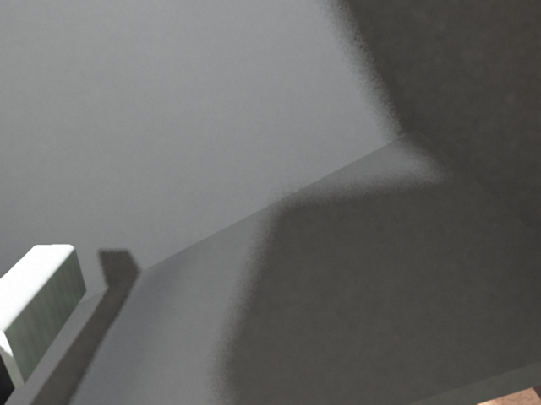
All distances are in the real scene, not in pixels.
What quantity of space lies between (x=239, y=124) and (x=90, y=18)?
0.042 meters

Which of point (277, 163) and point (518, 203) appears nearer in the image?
point (518, 203)

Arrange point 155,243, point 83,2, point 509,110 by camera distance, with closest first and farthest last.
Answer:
point 509,110, point 83,2, point 155,243

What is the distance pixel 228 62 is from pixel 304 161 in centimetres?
3.2

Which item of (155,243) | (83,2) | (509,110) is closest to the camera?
(509,110)

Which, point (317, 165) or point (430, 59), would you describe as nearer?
point (430, 59)

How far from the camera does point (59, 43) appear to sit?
0.303 feet

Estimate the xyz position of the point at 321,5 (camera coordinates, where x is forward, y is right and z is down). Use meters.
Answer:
(0.087, 0.012, -0.045)

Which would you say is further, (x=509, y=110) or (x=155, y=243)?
(x=155, y=243)

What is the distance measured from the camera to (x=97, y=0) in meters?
0.088

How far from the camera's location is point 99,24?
90 mm

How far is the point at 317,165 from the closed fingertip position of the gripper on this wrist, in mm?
30

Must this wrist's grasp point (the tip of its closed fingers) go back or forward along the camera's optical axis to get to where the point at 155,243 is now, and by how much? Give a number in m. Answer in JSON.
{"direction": "forward", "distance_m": 0.020}

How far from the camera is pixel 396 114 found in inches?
3.82

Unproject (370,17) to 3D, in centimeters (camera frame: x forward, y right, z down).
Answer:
(8.5, 2.2, -4.1)

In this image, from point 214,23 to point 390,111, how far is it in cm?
4.8

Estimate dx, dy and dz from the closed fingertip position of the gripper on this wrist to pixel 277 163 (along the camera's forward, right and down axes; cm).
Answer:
(0.7, 0.2, -2.7)

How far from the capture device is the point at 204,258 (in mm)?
104

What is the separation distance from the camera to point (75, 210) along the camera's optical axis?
0.113m

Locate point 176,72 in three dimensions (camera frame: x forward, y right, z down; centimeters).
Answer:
(9.4, -2.3, -3.2)

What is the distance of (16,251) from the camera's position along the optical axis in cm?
12.0

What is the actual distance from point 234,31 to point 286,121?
25mm

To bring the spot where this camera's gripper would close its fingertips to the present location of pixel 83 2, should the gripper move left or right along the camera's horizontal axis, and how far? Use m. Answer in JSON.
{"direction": "left", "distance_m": 0.043}

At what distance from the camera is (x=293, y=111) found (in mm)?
98

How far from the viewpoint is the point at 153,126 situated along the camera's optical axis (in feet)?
0.330

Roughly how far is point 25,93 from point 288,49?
2.66 inches
